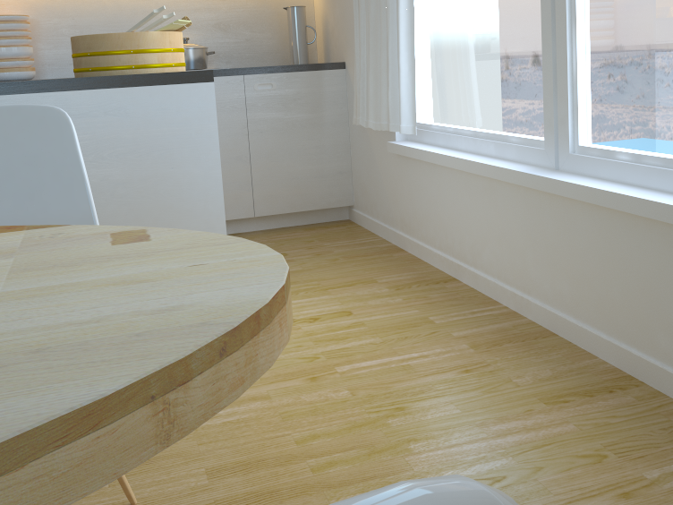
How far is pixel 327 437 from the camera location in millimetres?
2098

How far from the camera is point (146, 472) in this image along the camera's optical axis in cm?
199

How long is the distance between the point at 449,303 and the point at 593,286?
74 centimetres

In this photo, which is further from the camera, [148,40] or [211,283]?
[148,40]

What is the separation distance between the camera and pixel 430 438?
205 cm

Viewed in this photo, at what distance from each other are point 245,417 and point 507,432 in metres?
0.71

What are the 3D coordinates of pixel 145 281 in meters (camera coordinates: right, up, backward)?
(-0.21, -0.03, -0.88)

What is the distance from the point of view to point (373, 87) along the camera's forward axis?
12.2 ft

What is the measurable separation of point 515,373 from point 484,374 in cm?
9

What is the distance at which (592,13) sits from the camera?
2392mm

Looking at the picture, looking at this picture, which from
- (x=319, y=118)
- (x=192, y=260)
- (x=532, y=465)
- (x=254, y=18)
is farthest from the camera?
(x=254, y=18)

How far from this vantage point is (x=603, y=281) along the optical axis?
2400 mm

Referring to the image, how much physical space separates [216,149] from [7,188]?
97cm

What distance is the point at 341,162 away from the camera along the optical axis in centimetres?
465

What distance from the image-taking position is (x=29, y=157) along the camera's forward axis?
1727 mm

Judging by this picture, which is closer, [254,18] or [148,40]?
[148,40]

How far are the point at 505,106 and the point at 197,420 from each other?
8.35 feet

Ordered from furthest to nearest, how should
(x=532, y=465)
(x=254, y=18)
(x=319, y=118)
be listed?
(x=254, y=18), (x=319, y=118), (x=532, y=465)

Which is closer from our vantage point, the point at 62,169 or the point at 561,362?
the point at 62,169

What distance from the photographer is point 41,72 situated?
15.1 feet

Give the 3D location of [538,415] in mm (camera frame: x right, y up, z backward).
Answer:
(532, -428, -2123)

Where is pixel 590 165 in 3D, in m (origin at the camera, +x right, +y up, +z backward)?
(0.80, 0.28, -2.47)

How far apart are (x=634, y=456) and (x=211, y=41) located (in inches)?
148
